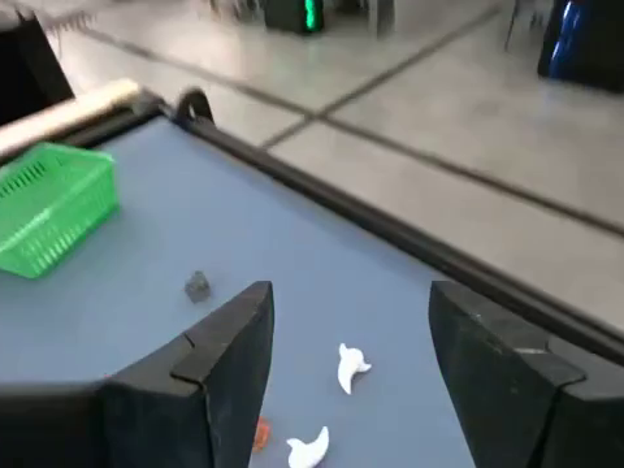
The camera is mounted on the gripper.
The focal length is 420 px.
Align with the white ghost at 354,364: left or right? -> right
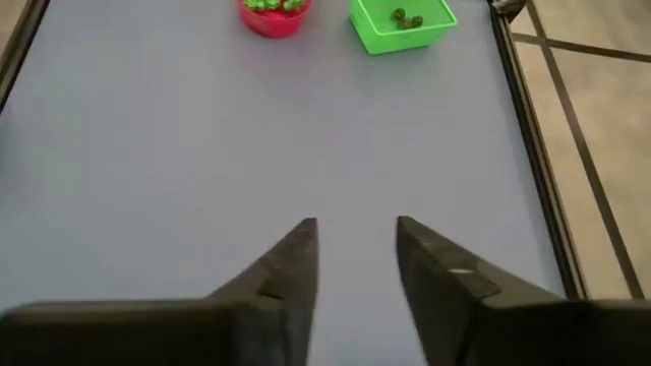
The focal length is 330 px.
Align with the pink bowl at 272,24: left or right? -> left
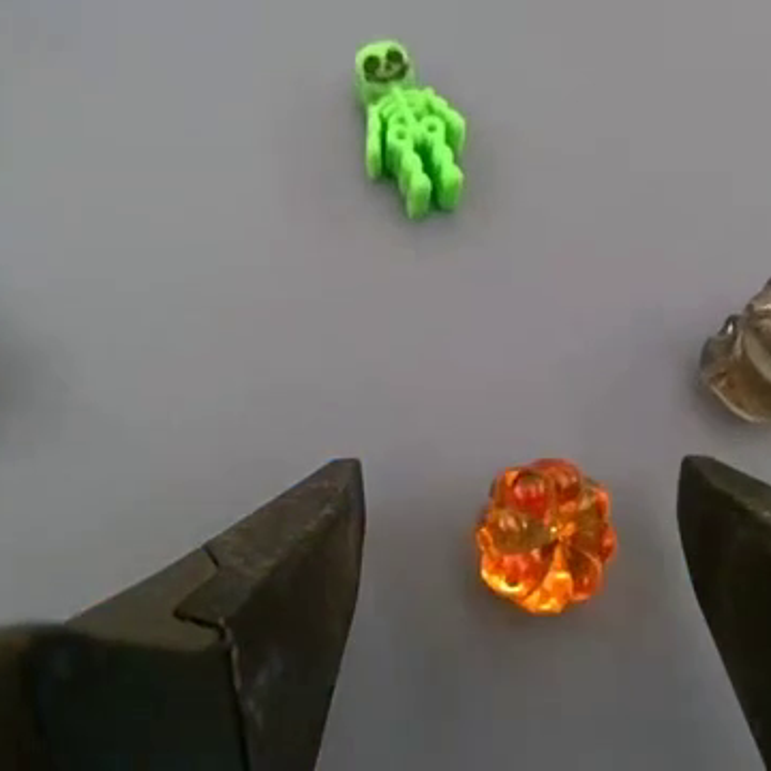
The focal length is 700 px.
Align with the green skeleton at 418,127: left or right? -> left
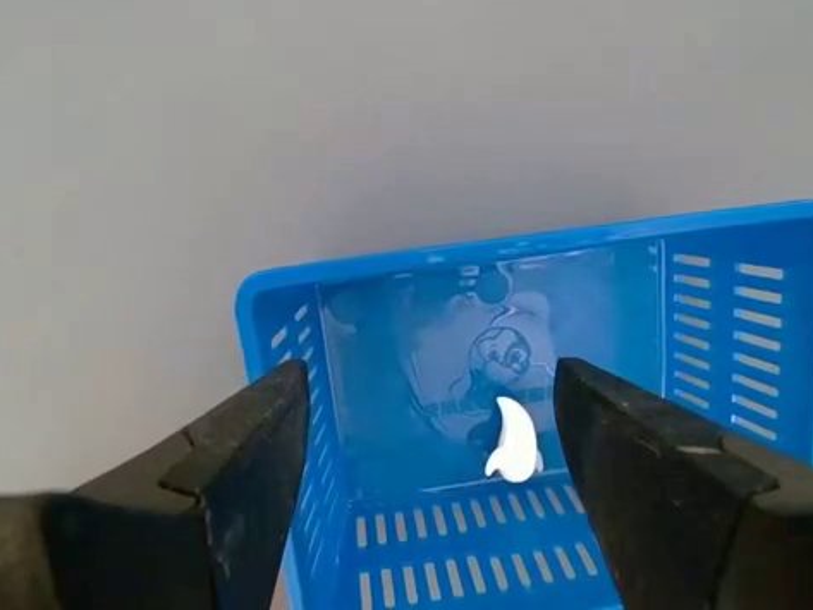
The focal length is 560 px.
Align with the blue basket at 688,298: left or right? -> right
